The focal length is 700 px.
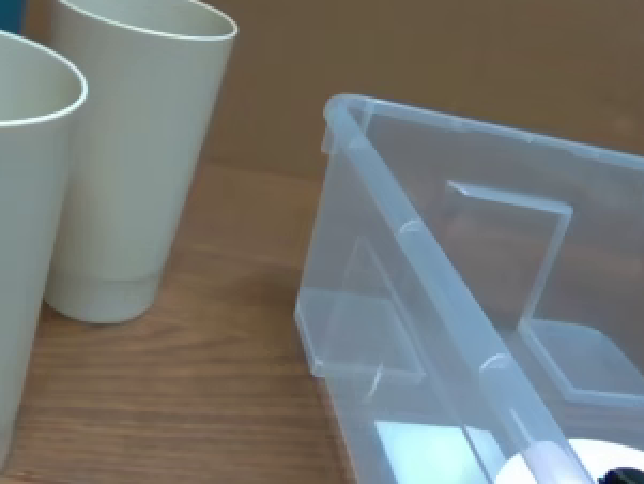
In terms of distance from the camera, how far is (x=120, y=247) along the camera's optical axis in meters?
0.351

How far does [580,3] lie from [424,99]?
14.5 cm

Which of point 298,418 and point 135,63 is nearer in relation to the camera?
point 135,63

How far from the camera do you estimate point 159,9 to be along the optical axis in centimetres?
35.6

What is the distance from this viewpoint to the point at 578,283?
49.1cm

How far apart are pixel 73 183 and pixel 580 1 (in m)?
0.455

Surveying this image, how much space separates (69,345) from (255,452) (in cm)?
11.3

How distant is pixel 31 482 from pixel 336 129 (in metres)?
0.216

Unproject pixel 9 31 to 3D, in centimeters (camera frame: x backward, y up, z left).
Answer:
(-36.5, 11.5, 17.1)

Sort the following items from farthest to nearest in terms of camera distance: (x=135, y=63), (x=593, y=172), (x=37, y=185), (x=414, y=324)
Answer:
(x=593, y=172) → (x=135, y=63) → (x=414, y=324) → (x=37, y=185)

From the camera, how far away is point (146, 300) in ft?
1.281

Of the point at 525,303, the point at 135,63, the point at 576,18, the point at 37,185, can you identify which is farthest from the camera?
the point at 576,18

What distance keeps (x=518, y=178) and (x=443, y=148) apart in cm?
5.5

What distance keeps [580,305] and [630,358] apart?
4.8 centimetres

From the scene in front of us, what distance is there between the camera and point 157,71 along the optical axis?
11.73 inches

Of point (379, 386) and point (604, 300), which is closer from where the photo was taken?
point (379, 386)

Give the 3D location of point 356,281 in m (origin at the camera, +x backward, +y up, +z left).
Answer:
(-0.327, -0.018, -0.015)

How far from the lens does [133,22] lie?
35.3 centimetres

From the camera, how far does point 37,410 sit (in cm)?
31.0

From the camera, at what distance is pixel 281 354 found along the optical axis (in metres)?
0.402

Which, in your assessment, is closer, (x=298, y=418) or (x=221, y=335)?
(x=298, y=418)

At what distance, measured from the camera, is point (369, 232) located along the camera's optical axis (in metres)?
0.310

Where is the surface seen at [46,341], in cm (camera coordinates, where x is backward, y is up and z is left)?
(-34.9, -5.2, 14.4)
